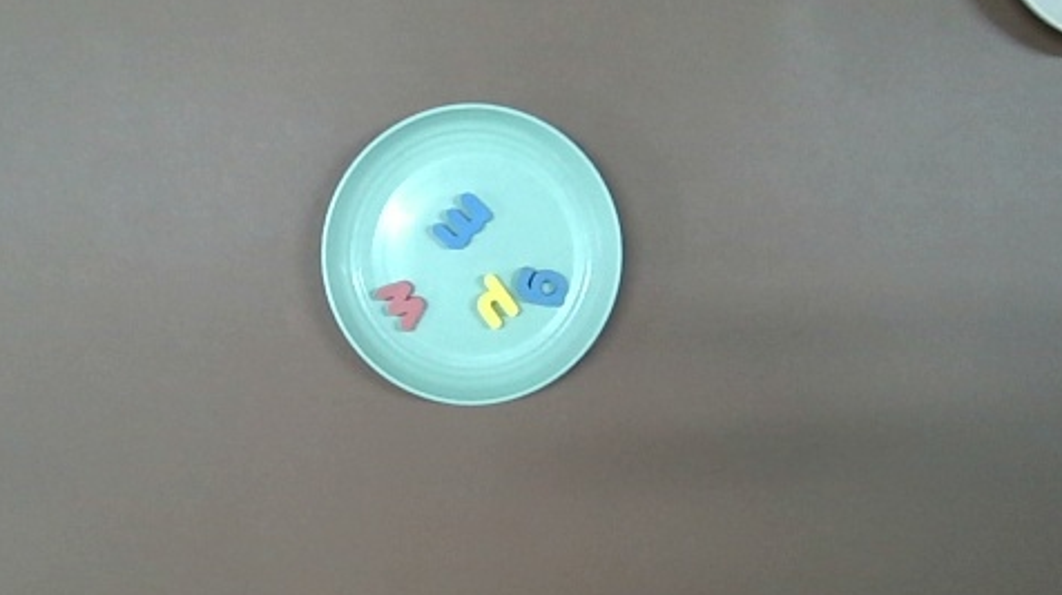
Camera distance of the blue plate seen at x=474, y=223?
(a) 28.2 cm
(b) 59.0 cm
(b)
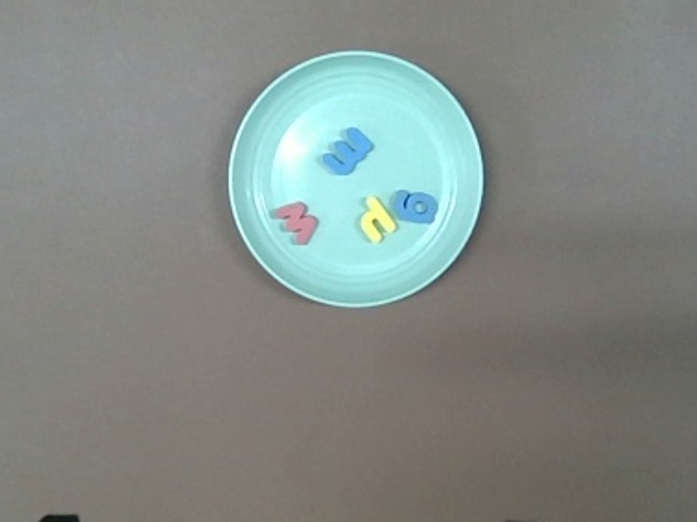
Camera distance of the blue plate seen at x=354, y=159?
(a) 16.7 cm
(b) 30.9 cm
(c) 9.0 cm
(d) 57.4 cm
(d)
